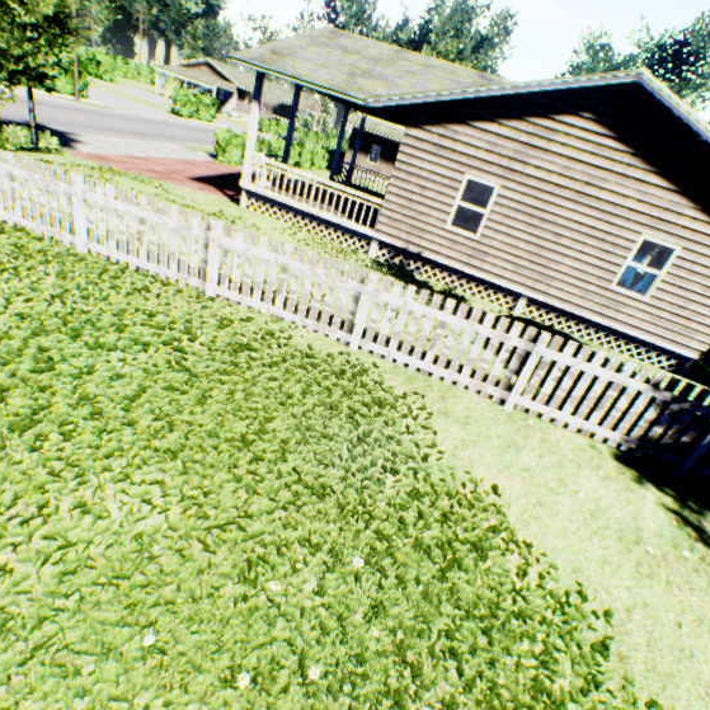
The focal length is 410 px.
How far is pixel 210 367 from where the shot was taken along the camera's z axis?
4.78 m

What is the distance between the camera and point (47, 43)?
43.4 feet

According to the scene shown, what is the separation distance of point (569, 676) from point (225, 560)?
2.54 meters

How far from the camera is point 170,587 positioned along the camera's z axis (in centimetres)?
266

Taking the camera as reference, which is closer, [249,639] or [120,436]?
[249,639]

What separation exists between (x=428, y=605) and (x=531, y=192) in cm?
1131

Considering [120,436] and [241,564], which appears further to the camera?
[120,436]

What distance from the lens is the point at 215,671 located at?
2287 millimetres

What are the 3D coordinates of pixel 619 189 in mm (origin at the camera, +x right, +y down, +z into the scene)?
(6971, -4352, 10460)

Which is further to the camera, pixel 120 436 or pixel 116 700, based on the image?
pixel 120 436

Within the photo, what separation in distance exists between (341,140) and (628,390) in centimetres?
1839

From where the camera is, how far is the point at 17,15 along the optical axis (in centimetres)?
1316

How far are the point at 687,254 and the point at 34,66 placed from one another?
67.1 ft

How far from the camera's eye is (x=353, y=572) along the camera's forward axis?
9.94ft

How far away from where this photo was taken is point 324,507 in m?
3.41

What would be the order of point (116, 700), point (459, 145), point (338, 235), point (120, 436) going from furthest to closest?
point (338, 235) > point (459, 145) > point (120, 436) > point (116, 700)

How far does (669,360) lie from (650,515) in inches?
410

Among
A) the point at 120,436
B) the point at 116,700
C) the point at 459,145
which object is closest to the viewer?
the point at 116,700

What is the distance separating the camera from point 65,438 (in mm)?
3419

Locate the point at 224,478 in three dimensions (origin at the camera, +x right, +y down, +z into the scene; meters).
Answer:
(-1.08, 1.02, 3.41)

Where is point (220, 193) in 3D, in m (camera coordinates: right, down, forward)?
(-5.19, -6.26, 15.93)

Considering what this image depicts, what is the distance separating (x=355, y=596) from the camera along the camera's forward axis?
2851 mm

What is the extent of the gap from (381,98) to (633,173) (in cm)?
689
